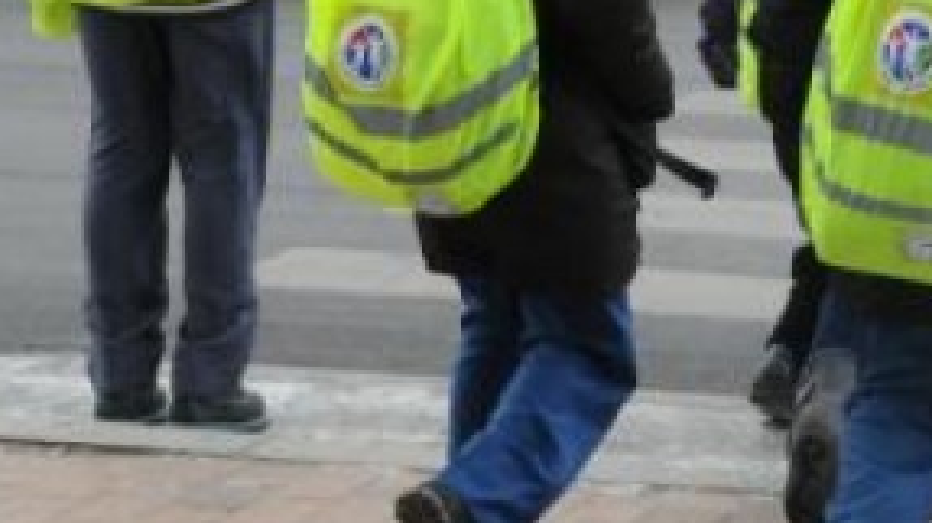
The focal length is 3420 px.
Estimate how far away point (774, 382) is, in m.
7.098
